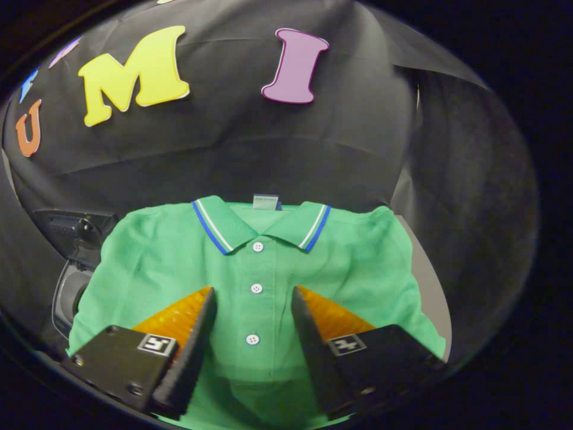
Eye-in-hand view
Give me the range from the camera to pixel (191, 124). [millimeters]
~399 millimeters

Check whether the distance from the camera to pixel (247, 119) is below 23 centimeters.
no

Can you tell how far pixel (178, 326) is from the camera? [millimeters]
~73 millimeters

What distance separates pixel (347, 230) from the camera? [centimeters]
~18.8 centimeters

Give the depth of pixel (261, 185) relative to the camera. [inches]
~23.1 inches

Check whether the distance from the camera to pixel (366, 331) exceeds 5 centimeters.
yes

